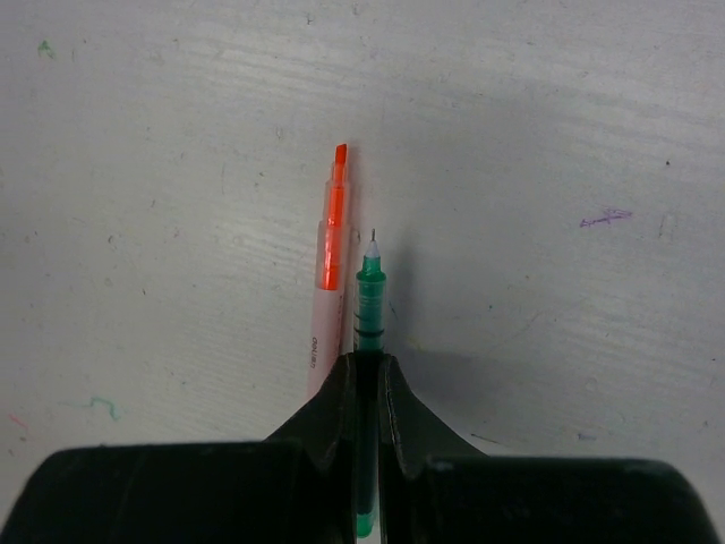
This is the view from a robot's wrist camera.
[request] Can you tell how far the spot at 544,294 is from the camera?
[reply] 13.6 centimeters
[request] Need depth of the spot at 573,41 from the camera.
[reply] 11.5 centimeters
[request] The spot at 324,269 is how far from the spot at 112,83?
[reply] 10.0 centimeters
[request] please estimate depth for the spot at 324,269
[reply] 14.6 centimeters
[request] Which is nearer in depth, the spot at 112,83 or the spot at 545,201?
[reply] the spot at 545,201
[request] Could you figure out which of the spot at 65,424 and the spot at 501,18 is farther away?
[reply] the spot at 65,424
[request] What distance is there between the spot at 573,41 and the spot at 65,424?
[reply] 26.0 centimeters
